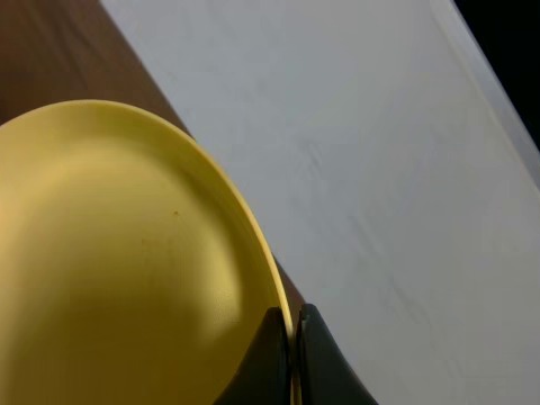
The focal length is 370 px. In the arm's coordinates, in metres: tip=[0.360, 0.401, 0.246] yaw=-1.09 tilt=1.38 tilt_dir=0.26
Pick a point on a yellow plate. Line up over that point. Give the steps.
Yellow plate: pixel (104, 287)
Where the gripper would land: (180, 377)
Gap right in the picture ~ -0.025 m
Gap up in the picture ~ 0.030 m
Picture right, in the arm's axes = (cos(yaw), sin(yaw)) = (cos(-1.09), sin(-1.09)) = (0.462, -0.887)
Picture up, in the arm's axes = (-sin(yaw), cos(yaw)) = (0.887, 0.462)
Move = gap right * picture right + gap up * picture up = -0.025 * (0.462, -0.887) + 0.030 * (0.887, 0.462) = (0.015, 0.036) m
Goal = tip + move = (0.360, 0.401) + (0.015, 0.036) = (0.375, 0.437) m
Length of the move = sqrt(0.015**2 + 0.036**2) = 0.039 m
Lined up to begin with (within 0.02 m)? 0.039 >= 0.02, so no
